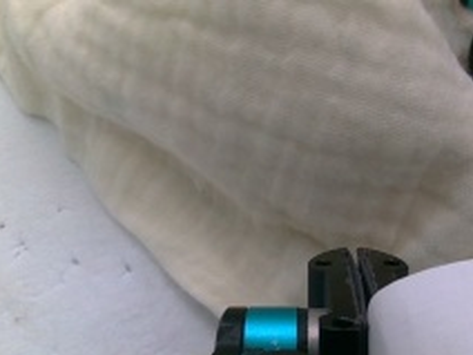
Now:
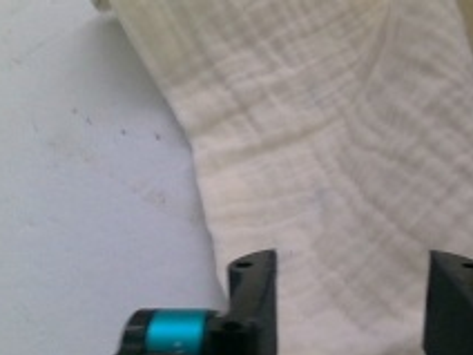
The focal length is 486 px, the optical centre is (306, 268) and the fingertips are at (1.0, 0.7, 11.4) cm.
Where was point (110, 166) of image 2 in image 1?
[53, 330]
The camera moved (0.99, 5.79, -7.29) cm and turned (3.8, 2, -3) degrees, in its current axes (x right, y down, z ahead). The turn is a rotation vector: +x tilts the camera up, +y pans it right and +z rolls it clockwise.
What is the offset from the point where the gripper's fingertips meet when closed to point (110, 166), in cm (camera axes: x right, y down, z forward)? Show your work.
Match in image 1: (53, 330)
Lens distortion: small
With the camera's turn undone = (53, 330) rotated by (-3.8, -2, 3) degrees = (24, 350)
Disparity in y = 350 - 166 = 184 px
Pixels from centre = 350 - 268 = 82 px
Depth = (focal length * move down - pixels from centre * move ahead) / disparity = (486 * 5.79 - 82 * (-7.29)) / 184 = (2813.94 - (-597.78)) / 184 = 3411.72 / 184 = 18.5 cm
Right of the camera = (x - centre x) * depth / focal length = (110 - 306) * 18.5 / 486 = -7.5 cm
Down from the camera = (y - centre y) * depth / focal length = (166 - 268) * 18.5 / 486 = -3.9 cm
Offset = (right, down, depth) - fingertips = (-7.5, -3.9, 18.5) - (1.0, 0.7, 11.4) = (-8.5, -4.6, 7.1) cm
Between the fingers? no
